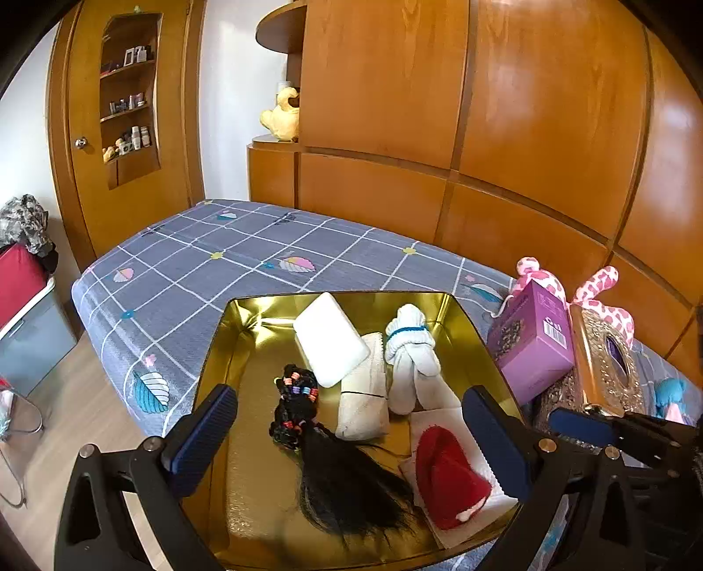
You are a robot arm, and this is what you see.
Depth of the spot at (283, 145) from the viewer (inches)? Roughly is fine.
In camera coordinates, the spot at (283, 145) has a depth of 25 in.
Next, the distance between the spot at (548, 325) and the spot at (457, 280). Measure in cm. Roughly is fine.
The Euclidean distance from the spot at (548, 325) to the spot at (457, 280) measures 24 cm.
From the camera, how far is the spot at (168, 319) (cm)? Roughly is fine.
The spot at (168, 319) is at a depth of 33 cm.
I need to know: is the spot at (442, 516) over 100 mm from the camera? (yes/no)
yes
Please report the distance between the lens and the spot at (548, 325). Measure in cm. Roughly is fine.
The spot at (548, 325) lies at roughly 21 cm from the camera.
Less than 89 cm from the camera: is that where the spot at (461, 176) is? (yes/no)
yes
